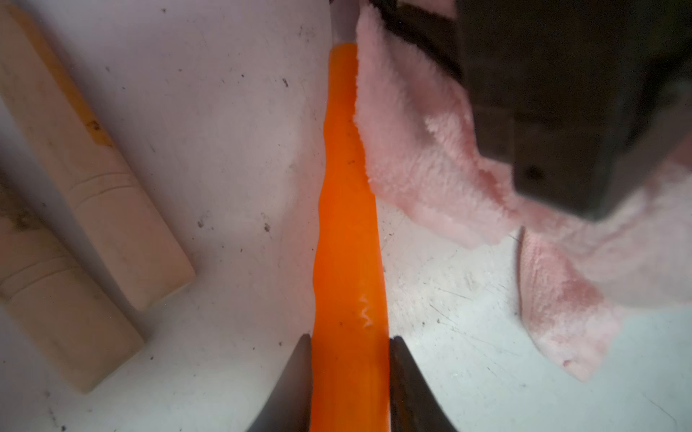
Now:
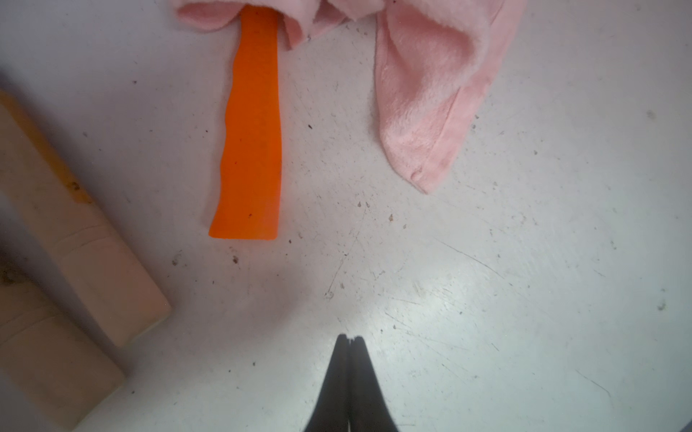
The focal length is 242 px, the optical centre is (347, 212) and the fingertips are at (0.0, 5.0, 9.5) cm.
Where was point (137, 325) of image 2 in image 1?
[158, 289]
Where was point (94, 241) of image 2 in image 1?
[114, 190]
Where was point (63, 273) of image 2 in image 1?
[80, 223]
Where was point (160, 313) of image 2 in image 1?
[184, 279]
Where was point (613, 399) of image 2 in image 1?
out of view
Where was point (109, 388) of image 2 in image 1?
[127, 353]
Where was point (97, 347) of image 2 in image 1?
[116, 308]
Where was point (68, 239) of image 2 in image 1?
[85, 184]
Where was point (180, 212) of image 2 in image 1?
[208, 168]
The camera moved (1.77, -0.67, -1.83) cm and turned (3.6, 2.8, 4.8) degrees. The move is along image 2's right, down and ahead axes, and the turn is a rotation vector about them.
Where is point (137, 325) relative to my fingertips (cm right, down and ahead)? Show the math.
Match in image 1: (158, 289)
Lens distortion: small
Without the rotation = (158, 289) rotated by (-3.6, -2.8, -4.8) degrees = (141, 327)
Disparity in x = 141 - 137 = 4 px, too small to triangulate
Estimated depth ≈ 10.6 cm
Right of the camera ≈ -9.2 cm
Down from the camera ≈ 4.7 cm
Offset = (right, down, depth) - fingertips = (-9.2, 4.7, 10.6) - (0.0, 5.0, 9.5) = (-9.2, -0.3, 1.1) cm
Between the fingers? no
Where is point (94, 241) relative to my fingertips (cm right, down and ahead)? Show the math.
Match in image 1: (114, 190)
Lens distortion: small, but non-square pixels can throw off triangulation
Estimated depth ≈ 10.7 cm
Right of the camera = (x - centre x) * depth / focal length = (94 - 347) * 10.7 / 242 = -11.2 cm
Down from the camera = (y - centre y) * depth / focal length = (241 - 212) * 10.7 / 242 = 1.3 cm
Offset = (right, down, depth) - fingertips = (-11.2, 1.3, 10.7) - (0.0, 5.0, 9.5) = (-11.2, -3.7, 1.2) cm
Between the fingers? no
